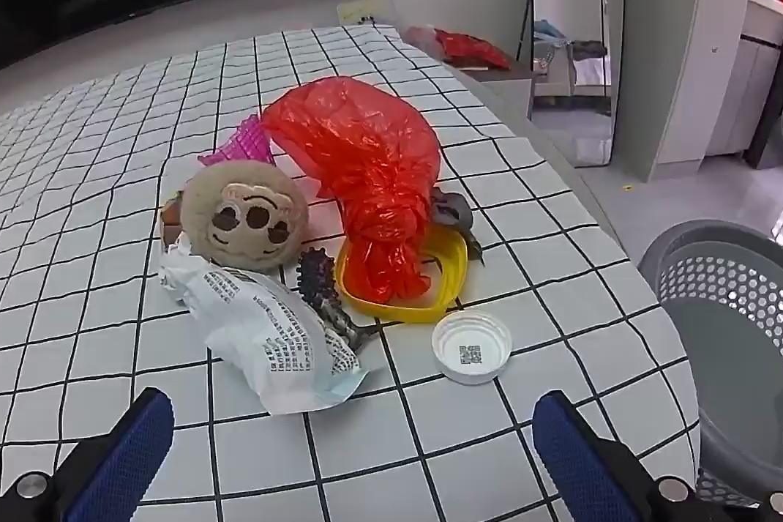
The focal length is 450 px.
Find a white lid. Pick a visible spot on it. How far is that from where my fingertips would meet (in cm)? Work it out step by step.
Where the fingertips would meet: at (353, 383), depth ≈ 13.1 cm
White lid: at (473, 343), depth ≈ 22.5 cm
Ahead = object depth − fingertip depth = 22.5 − 13.1 = 9.4 cm
Right of the fingertips ≈ 6.2 cm
Down from the fingertips ≈ 0.5 cm
Total distance = √(ahead² + right² + down²) = √(9.4² + 6.2² + 0.5²) = 11.3 cm
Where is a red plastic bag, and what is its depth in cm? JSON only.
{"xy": [351, 135], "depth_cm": 24.7}
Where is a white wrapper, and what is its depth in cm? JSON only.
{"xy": [257, 323], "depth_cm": 19.6}
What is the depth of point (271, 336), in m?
0.190
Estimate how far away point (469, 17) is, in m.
1.401
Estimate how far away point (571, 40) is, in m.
1.335
